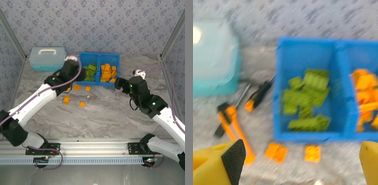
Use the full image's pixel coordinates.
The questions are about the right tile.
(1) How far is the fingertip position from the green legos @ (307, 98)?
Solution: The green legos @ (307, 98) is 11.1 in away.
